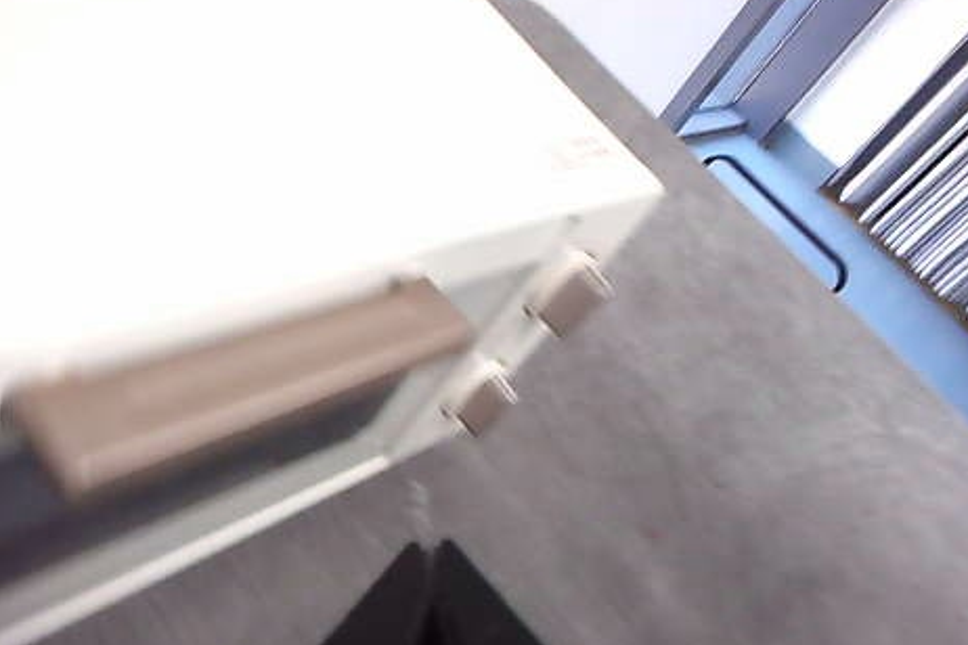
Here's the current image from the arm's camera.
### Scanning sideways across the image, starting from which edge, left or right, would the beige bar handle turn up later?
Right.

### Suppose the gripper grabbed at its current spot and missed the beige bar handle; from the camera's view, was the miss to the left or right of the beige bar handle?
Right.

